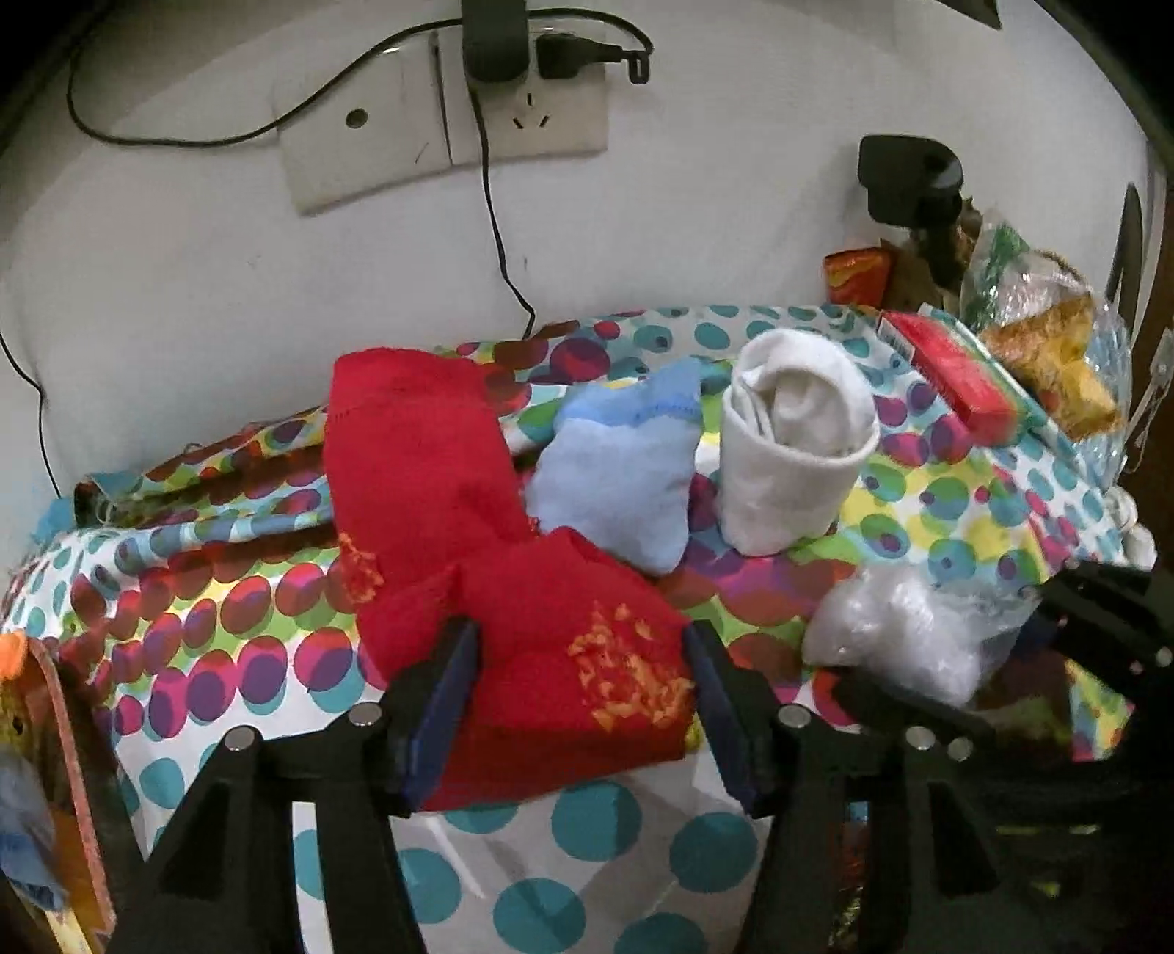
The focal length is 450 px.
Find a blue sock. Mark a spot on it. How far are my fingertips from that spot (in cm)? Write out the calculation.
Where the fingertips would meet: at (578, 624), depth ≈ 13.1 cm
Blue sock: at (613, 475), depth ≈ 13.3 cm
Ahead = object depth − fingertip depth = 13.3 − 13.1 = 0.2 cm
Right of the fingertips ≈ 1.1 cm
Down from the fingertips ≈ -4.4 cm
Distance = √(ahead² + right² + down²) = √(0.2² + 1.1² + (-4.4)²) = 4.5 cm
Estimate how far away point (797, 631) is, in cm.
13.3
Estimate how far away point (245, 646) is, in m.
0.136
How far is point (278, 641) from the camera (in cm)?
13.8
